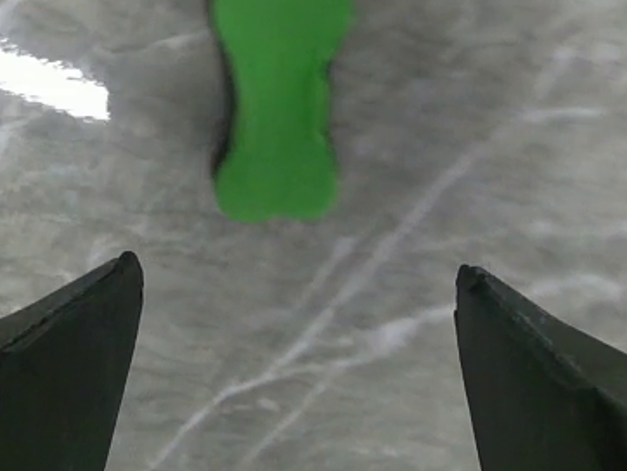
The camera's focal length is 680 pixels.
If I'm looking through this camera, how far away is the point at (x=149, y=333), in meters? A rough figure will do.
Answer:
0.24
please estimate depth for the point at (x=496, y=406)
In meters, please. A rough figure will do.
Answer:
0.12
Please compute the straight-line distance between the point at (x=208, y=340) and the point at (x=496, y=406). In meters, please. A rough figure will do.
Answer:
0.15
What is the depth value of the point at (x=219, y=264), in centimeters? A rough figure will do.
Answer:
23
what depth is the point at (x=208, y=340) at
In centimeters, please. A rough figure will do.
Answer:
25
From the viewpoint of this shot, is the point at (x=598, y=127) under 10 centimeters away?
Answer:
No
